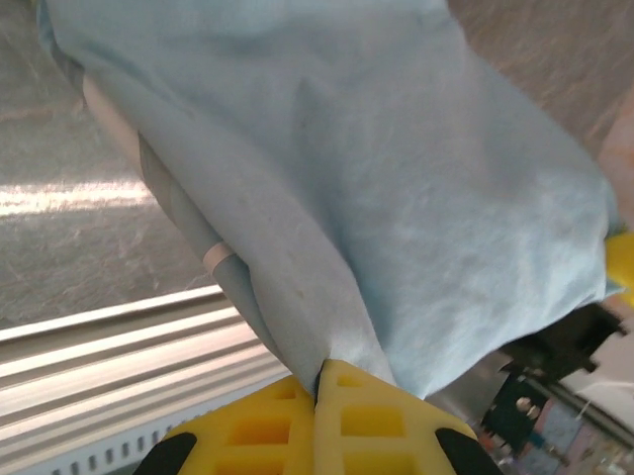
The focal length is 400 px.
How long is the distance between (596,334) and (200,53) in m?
0.39

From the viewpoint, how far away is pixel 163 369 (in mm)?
284

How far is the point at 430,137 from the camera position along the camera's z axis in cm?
17.1

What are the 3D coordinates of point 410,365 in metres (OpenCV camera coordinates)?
(0.031, 0.043, 0.133)

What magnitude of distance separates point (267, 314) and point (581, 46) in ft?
1.54

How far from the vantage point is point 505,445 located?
74.7 centimetres

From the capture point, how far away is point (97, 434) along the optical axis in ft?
0.91

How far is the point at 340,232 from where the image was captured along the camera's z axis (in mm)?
145

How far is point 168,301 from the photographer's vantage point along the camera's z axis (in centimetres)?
26.1

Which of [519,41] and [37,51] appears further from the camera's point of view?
[519,41]

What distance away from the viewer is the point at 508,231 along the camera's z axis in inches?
6.00

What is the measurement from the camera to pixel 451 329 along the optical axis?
0.14 meters

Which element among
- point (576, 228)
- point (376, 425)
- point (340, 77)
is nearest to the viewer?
point (376, 425)

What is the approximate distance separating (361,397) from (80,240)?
7.78 inches

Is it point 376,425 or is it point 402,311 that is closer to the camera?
point 376,425

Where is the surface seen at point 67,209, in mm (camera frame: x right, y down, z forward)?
(-128, -14, 200)

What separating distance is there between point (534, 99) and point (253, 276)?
1.347 feet

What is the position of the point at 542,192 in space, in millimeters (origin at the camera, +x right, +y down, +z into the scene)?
(91, -18, 160)

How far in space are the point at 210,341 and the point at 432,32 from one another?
0.25 meters

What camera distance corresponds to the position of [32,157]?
0.597 feet

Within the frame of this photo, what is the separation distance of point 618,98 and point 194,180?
0.60 metres

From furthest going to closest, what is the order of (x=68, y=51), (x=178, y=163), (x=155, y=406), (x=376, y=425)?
(x=155, y=406) > (x=68, y=51) > (x=178, y=163) > (x=376, y=425)

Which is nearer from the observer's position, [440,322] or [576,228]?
[440,322]
